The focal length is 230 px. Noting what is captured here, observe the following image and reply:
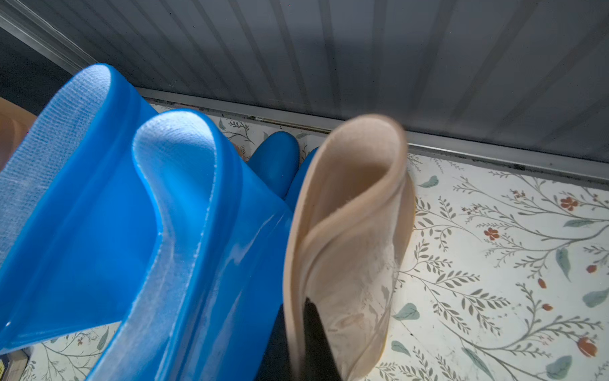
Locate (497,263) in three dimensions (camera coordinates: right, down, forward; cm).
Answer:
(23.6, 8.4, 28.2)

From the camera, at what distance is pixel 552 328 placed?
0.255 metres

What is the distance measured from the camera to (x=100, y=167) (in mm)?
122

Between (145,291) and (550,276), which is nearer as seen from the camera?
(145,291)

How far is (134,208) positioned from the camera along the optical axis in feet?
0.465

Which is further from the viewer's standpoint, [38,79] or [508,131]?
[38,79]

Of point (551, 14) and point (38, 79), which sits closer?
point (551, 14)

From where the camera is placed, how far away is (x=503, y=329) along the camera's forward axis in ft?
0.867

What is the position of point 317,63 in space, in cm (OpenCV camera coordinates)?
(1.8, -16.2, 30.6)

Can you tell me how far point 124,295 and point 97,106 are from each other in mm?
118

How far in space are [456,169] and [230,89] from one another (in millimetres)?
413

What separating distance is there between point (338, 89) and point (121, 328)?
1.121 feet

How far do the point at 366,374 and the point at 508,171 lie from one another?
30.4cm

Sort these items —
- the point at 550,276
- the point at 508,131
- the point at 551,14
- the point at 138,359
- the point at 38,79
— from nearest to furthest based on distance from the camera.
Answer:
1. the point at 138,359
2. the point at 551,14
3. the point at 550,276
4. the point at 508,131
5. the point at 38,79

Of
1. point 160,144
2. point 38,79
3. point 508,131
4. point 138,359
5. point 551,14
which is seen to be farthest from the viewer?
point 38,79

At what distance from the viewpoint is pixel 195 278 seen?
0.076 metres

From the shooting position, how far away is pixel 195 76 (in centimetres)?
43.6

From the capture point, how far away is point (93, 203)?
0.406 feet

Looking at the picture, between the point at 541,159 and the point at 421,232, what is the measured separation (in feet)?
0.601

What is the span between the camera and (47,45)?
44.8 centimetres

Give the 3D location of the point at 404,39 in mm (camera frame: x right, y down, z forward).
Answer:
(104, -147, 236)

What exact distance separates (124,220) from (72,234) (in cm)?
2.4

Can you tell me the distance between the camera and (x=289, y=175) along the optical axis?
0.334 metres
